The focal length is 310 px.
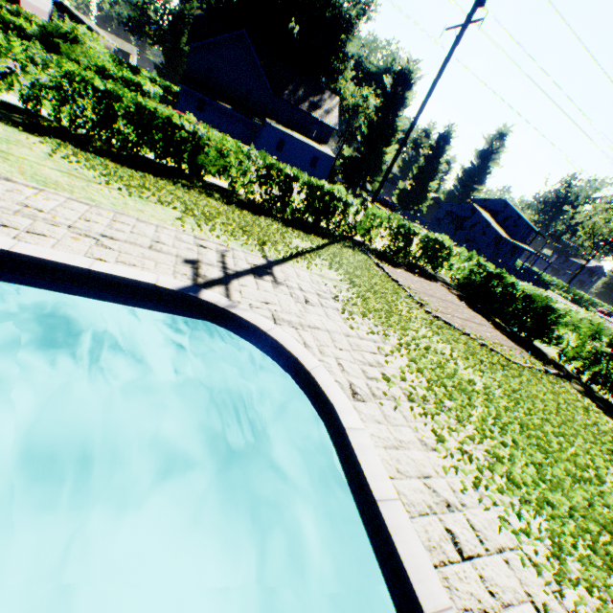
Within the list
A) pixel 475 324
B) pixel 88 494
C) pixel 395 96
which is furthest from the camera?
pixel 395 96

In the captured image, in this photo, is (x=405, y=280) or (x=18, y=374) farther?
(x=405, y=280)

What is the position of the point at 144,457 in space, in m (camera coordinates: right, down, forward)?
(-2.85, 2.65, 5.39)

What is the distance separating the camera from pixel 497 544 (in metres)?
3.24

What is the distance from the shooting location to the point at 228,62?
37.4 meters

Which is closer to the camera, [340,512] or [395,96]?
[340,512]

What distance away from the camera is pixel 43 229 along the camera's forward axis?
4547mm

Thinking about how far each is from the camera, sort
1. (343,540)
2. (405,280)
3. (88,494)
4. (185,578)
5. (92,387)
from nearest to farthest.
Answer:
1. (343,540)
2. (185,578)
3. (88,494)
4. (92,387)
5. (405,280)

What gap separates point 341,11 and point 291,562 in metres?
70.0

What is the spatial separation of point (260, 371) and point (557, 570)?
166 inches

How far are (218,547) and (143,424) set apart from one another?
260 cm

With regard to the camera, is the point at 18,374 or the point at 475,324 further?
the point at 475,324

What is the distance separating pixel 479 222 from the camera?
48344mm

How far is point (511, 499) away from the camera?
3.94 meters

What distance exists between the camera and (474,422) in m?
5.06

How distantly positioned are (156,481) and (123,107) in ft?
33.4

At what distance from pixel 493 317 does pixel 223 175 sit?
12.6 metres

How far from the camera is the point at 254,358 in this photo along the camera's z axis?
502cm

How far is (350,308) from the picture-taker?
710 cm

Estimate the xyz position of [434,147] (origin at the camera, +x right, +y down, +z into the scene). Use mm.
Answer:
(21211, -26455, 50844)

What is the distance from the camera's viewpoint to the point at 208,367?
211 inches

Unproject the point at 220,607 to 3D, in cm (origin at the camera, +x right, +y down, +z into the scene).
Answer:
(-114, 402, 409)

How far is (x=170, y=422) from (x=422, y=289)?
32.7 ft
